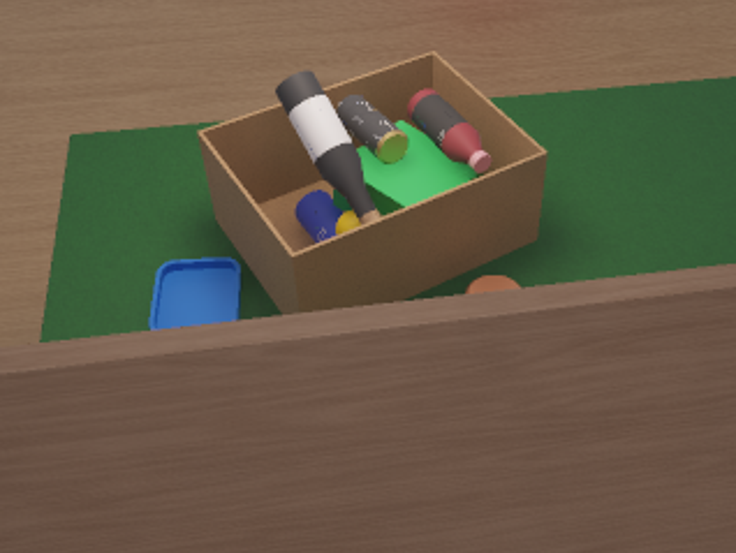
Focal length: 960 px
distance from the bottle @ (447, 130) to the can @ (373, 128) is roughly 0.3 ft
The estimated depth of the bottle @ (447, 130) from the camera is 4.5 ft.
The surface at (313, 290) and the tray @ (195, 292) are 0.7 ft apart.
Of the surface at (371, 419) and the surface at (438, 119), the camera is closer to the surface at (371, 419).
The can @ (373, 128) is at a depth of 4.5 ft.
